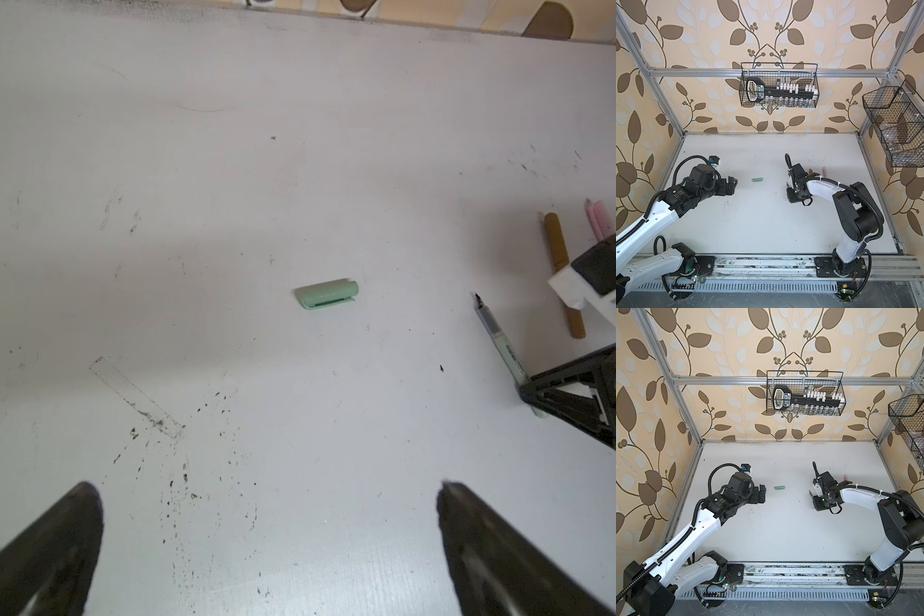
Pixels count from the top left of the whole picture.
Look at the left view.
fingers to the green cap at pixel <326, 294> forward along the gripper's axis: 22.5 cm
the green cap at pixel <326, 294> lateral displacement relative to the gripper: right: 5.3 cm
